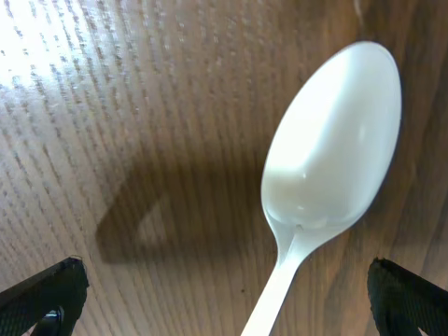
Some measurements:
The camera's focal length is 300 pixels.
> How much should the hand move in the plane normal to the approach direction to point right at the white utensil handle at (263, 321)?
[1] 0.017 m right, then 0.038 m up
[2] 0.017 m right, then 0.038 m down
[2]
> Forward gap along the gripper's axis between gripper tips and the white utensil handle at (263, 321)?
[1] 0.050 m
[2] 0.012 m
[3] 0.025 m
[2]
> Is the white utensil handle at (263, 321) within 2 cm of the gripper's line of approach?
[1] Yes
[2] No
[2]
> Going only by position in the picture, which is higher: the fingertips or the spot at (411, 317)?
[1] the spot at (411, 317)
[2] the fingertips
[2]
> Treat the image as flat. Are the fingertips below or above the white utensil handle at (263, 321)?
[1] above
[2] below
[1]
